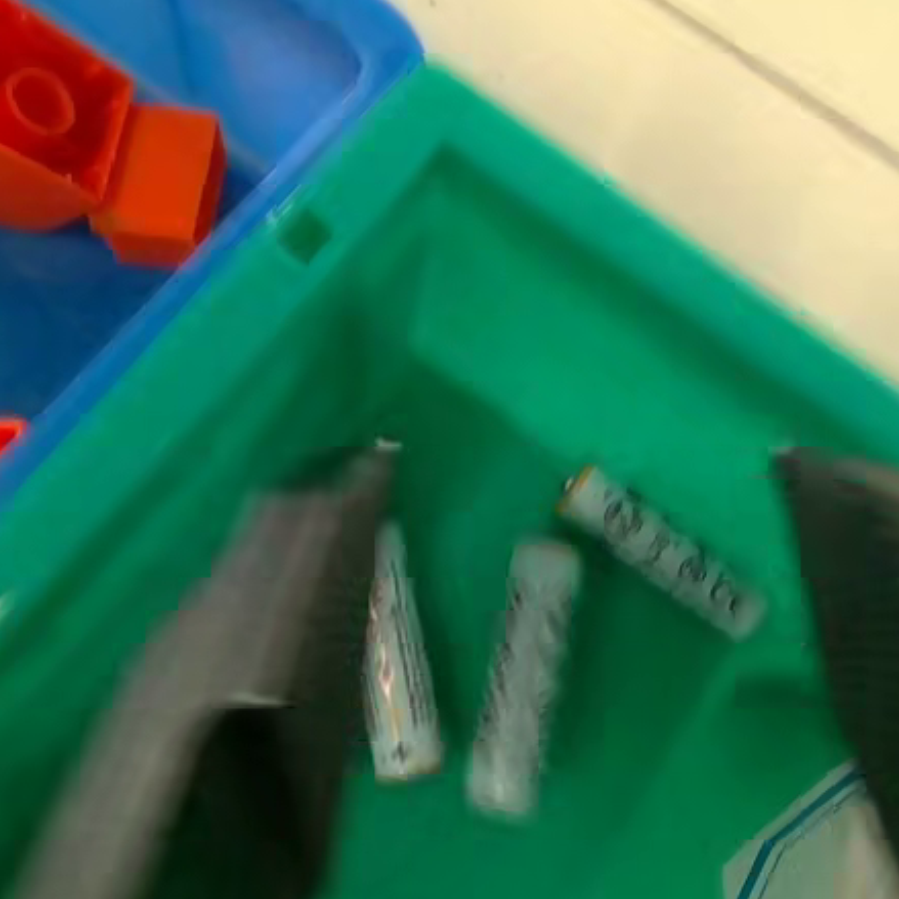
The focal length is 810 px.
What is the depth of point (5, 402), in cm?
17.1
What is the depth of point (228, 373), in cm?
11.2
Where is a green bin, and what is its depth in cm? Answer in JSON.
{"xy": [588, 302], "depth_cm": 13.1}
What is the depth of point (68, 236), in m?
0.181
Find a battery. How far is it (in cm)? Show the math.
Location: (674, 562)
Edge pixels: (570, 483), (758, 621)
Size in pixels = √((758 - 570)² + (621 - 483)²) = 233 px
True size ≈ 5.2 cm
Distance from the camera = focal length · true size / size in pixels = 810 · 5.2 / 233 = 18.1 cm
